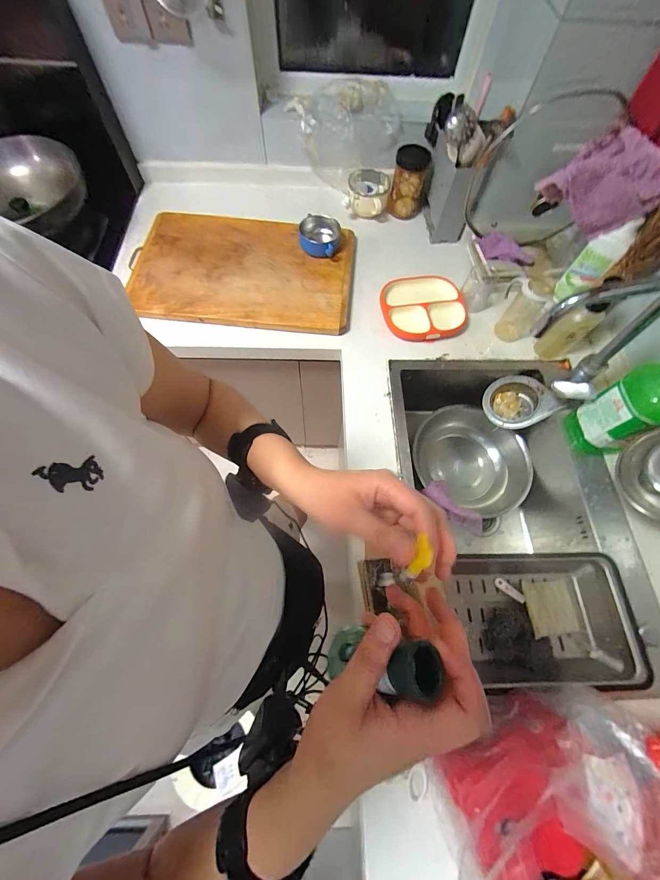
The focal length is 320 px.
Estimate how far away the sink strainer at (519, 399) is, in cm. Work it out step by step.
Edge pixels: (481, 403), (566, 404)
Real size ≈ 20.5 cm
Apparent size = sqrt((566 - 481)^2 + (404 - 403)^2) = 85 px
Depth = focal length * real size / apparent size = 320 * 20.5 / 85 = 77.2 cm
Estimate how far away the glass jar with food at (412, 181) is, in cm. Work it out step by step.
Edge pixels: (416, 143), (402, 220)
Real size ≈ 22.0 cm
Apparent size = sqrt((416 - 402)^2 + (220 - 143)^2) = 78 px
Depth = focal length * real size / apparent size = 320 * 22.0 / 78 = 90.3 cm
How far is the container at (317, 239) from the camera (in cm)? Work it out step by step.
Edge pixels: (320, 214), (320, 258)
Real size ≈ 11.5 cm
Apparent size = 258 - 214 = 44 px
Depth = focal length * real size / apparent size = 320 * 11.5 / 44 = 83.6 cm
